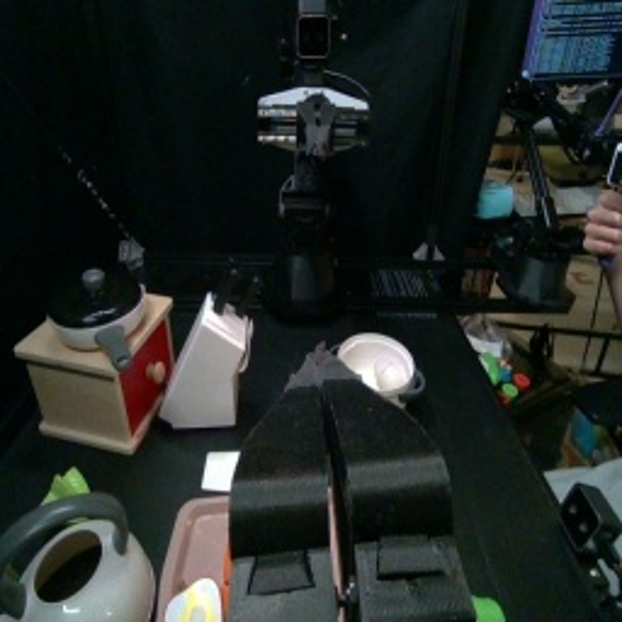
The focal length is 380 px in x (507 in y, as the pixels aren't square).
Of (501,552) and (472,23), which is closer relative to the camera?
(501,552)

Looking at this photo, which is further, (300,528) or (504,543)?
(504,543)

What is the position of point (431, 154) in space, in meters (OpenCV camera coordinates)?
(0.308, -0.310, 0.982)

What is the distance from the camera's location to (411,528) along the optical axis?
0.071 metres

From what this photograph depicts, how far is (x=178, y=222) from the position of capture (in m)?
0.997

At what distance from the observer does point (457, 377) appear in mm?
655

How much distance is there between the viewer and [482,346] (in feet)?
3.970

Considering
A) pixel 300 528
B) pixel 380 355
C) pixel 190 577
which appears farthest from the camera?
pixel 380 355

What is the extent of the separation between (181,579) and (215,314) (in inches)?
9.46

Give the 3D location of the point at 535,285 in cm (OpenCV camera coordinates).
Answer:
(52.2, -5.0, 88.4)

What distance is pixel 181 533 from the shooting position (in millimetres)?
427

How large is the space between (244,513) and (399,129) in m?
0.971

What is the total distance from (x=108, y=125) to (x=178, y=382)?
61.6 centimetres

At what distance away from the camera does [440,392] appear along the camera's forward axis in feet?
2.059

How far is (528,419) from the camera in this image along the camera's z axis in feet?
3.492

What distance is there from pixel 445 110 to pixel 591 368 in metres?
1.618

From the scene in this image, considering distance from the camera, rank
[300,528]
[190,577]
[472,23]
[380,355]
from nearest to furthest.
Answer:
[300,528], [190,577], [380,355], [472,23]

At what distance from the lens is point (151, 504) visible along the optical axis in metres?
0.470

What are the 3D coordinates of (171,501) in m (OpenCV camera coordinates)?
(-0.176, 0.176, 0.473)

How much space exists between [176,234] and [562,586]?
0.949m

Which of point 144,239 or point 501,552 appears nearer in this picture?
point 501,552

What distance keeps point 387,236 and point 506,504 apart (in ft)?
2.127

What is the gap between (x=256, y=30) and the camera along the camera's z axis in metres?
0.858
